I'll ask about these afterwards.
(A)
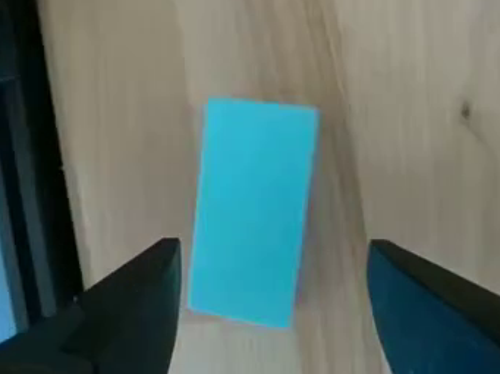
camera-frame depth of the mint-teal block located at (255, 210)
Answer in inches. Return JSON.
{"result_in": 5.1}
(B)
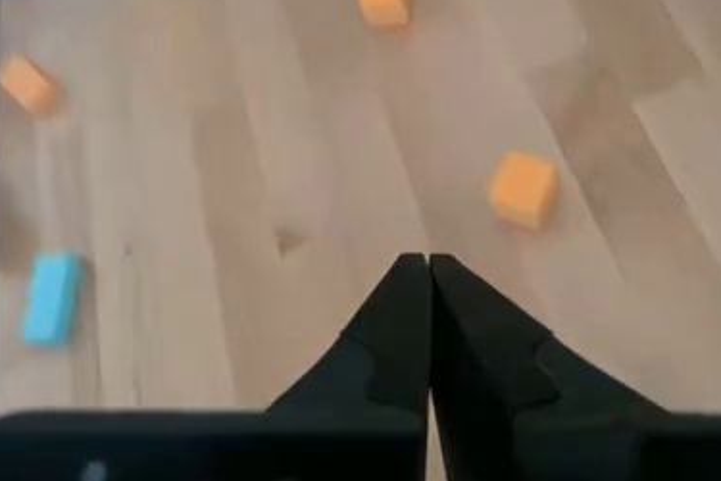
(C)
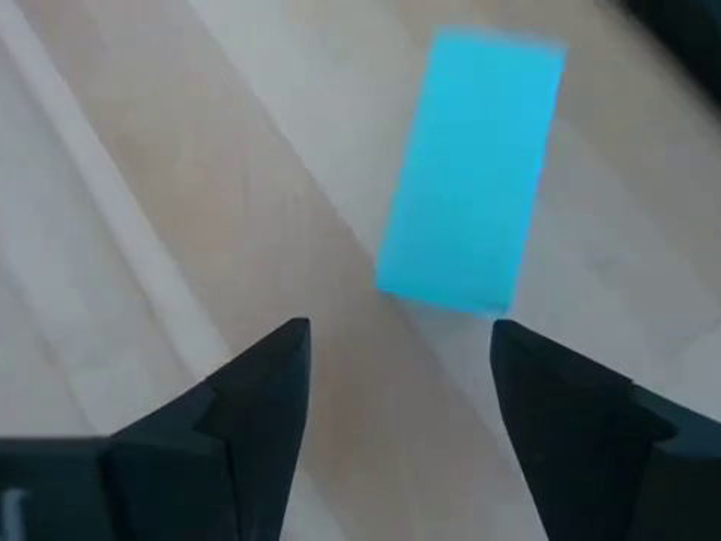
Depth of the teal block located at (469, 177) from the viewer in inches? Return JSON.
{"result_in": 4.2}
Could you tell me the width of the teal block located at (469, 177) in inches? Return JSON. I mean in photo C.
{"result_in": 1.2}
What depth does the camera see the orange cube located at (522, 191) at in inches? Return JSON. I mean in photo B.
{"result_in": 13.6}
